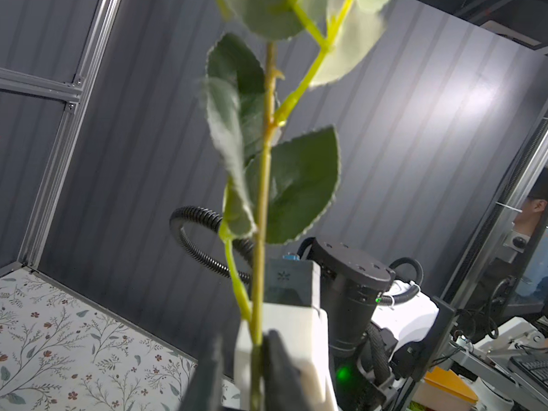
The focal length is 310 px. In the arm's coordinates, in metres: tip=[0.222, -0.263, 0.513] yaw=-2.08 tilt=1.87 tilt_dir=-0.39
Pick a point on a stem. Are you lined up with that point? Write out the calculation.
Stem: pixel (255, 410)
Going straight down, the gripper lands at: (241, 345)
Error right in the picture ~ 0.001 m
Error up in the picture ~ -0.028 m
Picture right, in the arm's axes = (cos(yaw), sin(yaw)) = (cos(-2.08), sin(-2.08)) = (-0.487, -0.873)
Picture up, in the arm's axes = (-sin(yaw), cos(yaw)) = (0.873, -0.487)
Move = error right * picture right + error up * picture up = 0.001 * (-0.487, -0.873) + (-0.028) * (0.873, -0.487) = (-0.025, 0.013) m
New position = tip + move = (0.222, -0.263) + (-0.025, 0.013) = (0.197, -0.250) m
Distance to move = sqrt((-0.025)**2 + 0.013**2) = 0.028 m
Lined up (within 0.02 m)? 0.028 >= 0.02, so no
